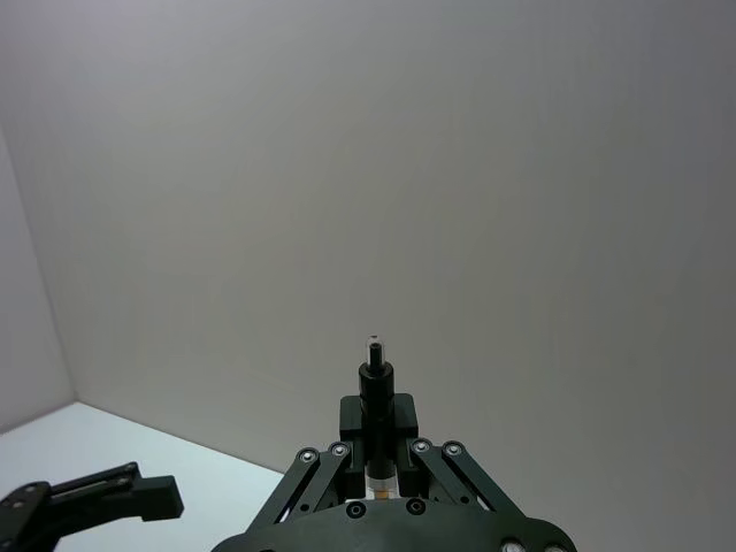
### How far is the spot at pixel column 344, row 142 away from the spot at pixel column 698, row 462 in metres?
Just about 0.366 m.

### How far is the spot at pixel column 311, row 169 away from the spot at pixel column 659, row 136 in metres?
Just about 0.280 m.

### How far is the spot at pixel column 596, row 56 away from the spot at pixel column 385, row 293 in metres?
Just about 0.243 m.

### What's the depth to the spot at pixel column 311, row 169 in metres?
The spot at pixel column 311, row 169 sits about 0.431 m away.

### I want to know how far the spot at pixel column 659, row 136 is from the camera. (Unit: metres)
0.278 m from the camera.

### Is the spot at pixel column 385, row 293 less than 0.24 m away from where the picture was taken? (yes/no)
No

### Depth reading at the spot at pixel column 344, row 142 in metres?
Around 0.403 m.

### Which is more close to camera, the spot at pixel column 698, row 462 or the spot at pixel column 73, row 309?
That's the spot at pixel column 698, row 462.

